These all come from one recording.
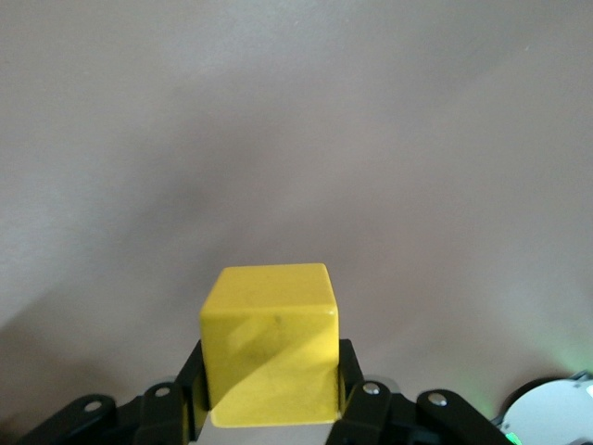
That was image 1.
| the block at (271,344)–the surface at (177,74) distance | 283 millimeters. |
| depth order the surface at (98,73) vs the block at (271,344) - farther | The surface at (98,73). |
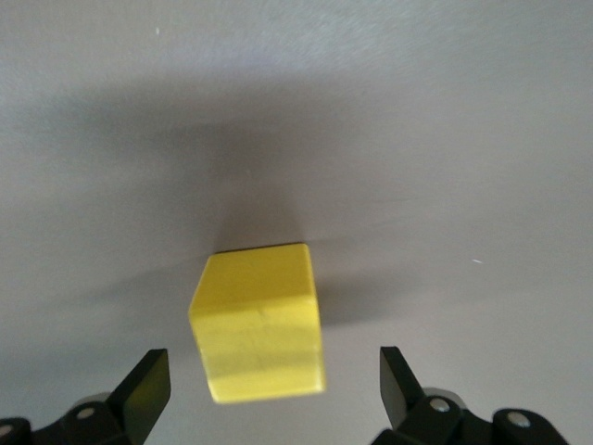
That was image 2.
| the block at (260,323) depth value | 134 millimeters. |
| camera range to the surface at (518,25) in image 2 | 144 millimeters. |
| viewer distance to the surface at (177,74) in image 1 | 322 millimeters. |
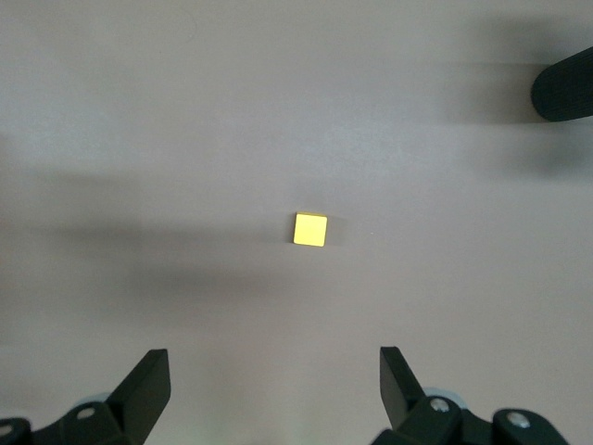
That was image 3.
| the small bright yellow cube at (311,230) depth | 598 millimeters. |
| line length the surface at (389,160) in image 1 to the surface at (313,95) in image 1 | 105 millimeters. |
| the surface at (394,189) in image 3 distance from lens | 626 millimeters. |
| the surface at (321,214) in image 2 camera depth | 172 millimeters. |
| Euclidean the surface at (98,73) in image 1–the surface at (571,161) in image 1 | 500 millimeters. |
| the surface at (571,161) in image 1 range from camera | 405 millimeters. |
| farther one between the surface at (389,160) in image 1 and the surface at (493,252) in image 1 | The surface at (493,252) in image 1. |
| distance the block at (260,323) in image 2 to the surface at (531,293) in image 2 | 155 millimeters. |
